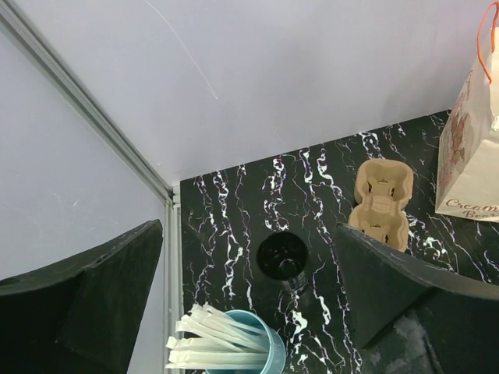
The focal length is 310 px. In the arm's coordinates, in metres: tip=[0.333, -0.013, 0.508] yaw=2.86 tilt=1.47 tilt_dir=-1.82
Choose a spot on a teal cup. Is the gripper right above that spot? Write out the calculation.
Teal cup: pixel (245, 315)
Where the gripper would land: (311, 350)
Gap right in the picture ≈ -0.091 m
Gap up in the picture ≈ 0.036 m
Picture right, in the arm's axes = (cos(yaw), sin(yaw)) = (cos(2.86), sin(2.86)) = (-0.961, 0.278)
Picture up, in the arm's axes = (-sin(yaw), cos(yaw)) = (-0.278, -0.961)
Move = gap right × picture right + gap up × picture up = -0.091 × (-0.961, 0.278) + 0.036 × (-0.278, -0.961) = (0.077, -0.060) m
New position = tip + move = (0.333, -0.013) + (0.077, -0.060) = (0.410, -0.073) m
Distance to move = √(0.077² + (-0.060)²) = 0.098 m
Lined up (within 0.02 m)? 0.098 ≥ 0.02, so no
